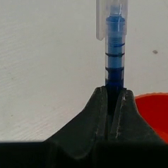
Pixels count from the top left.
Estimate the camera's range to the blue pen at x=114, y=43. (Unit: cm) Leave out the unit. 13
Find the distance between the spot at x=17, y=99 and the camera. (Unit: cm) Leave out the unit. 28
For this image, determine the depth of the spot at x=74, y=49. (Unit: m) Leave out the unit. 0.32
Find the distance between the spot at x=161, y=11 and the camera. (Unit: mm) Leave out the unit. 383
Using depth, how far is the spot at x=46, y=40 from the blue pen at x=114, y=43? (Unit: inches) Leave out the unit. 8
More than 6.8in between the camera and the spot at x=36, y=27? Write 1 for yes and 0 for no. 1
